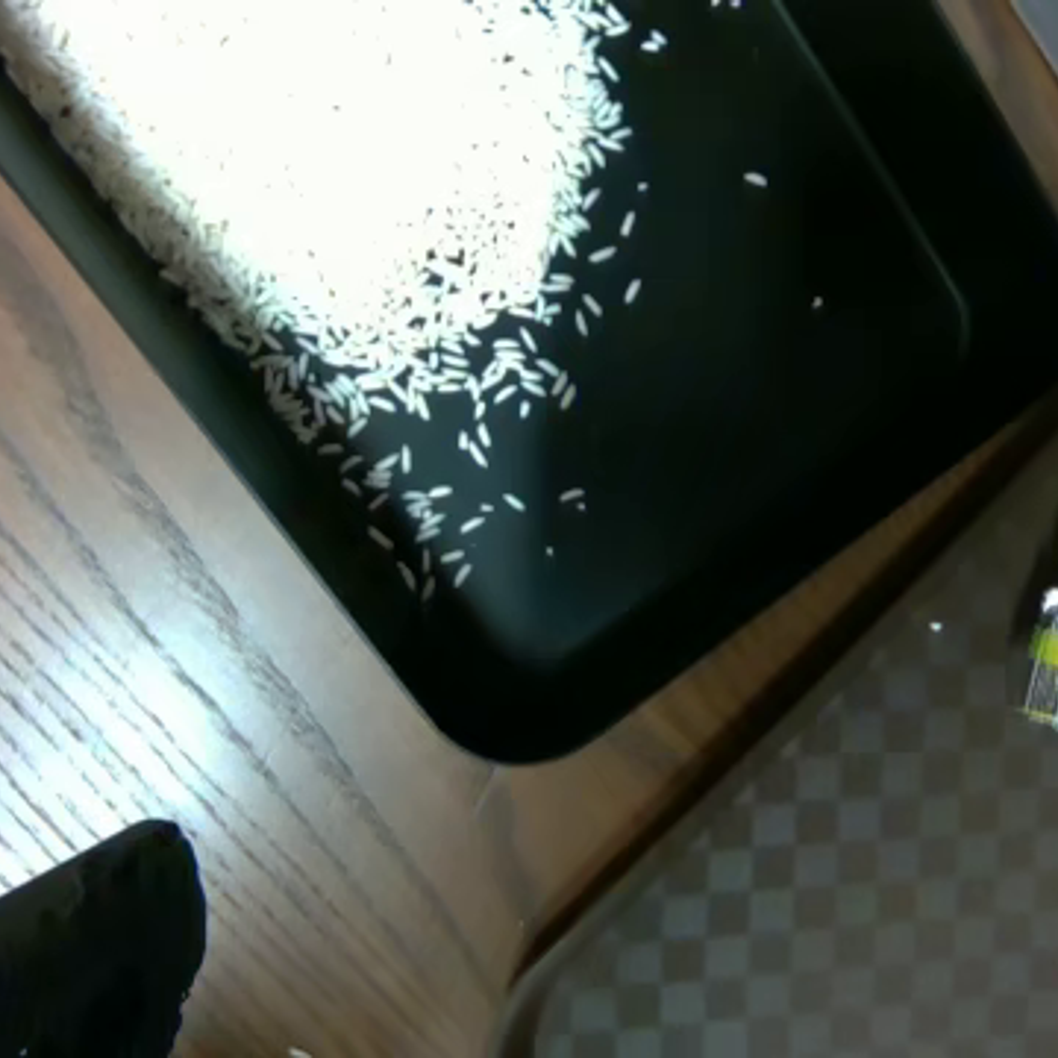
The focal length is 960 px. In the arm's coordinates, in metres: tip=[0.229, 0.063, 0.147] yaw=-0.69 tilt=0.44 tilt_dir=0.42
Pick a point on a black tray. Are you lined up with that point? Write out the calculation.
Black tray: pixel (853, 324)
Where the gripper would land: (511, 620)
Gap right in the image ≈ 0.091 m
Gap up in the image ≈ 0.079 m
Image right, in the arm's axes = (cos(yaw), sin(yaw)) = (cos(-0.69), sin(-0.69)) = (0.771, -0.637)
Image up, in the arm's axes = (-sin(yaw), cos(yaw)) = (0.637, 0.771)
Move = gap right × image right + gap up × image up = 0.091 × (0.771, -0.637) + 0.079 × (0.637, 0.771) = (0.120, 0.003) m
New position = tip + move = (0.229, 0.063) + (0.120, 0.003) = (0.349, 0.066) m
Length of the move = √(0.120² + 0.003²) = 0.120 m
Lined up (within 0.02 m)? 0.120 ≥ 0.02, so no
